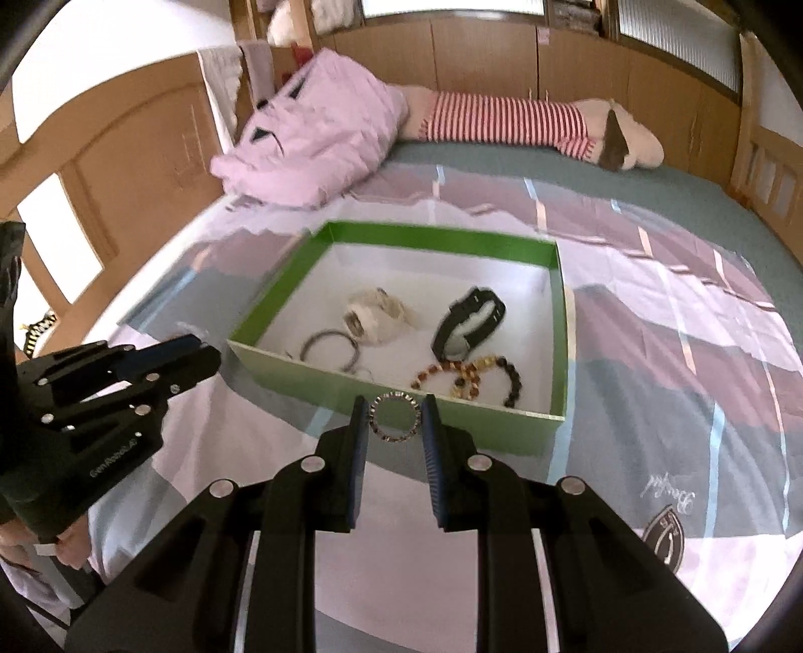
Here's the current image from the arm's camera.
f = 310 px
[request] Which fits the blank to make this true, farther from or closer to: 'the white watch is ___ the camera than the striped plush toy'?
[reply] Closer to
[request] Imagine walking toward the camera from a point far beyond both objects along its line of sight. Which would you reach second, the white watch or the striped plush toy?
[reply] The white watch
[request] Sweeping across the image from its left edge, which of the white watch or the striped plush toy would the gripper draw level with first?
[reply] The white watch
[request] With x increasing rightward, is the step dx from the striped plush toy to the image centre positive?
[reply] No
